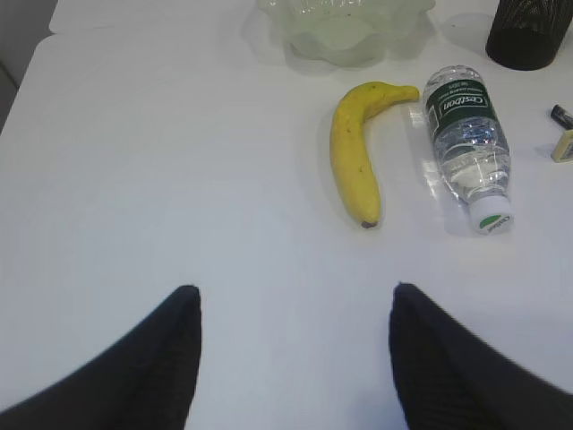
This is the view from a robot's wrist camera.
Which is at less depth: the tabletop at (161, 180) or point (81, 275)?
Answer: point (81, 275)
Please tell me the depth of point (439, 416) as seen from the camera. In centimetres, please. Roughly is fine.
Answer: 9
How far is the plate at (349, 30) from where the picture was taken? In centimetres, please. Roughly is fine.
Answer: 59
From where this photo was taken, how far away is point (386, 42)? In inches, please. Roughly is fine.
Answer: 22
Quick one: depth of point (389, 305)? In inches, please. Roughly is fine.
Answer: 14
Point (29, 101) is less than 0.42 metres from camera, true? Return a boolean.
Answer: False
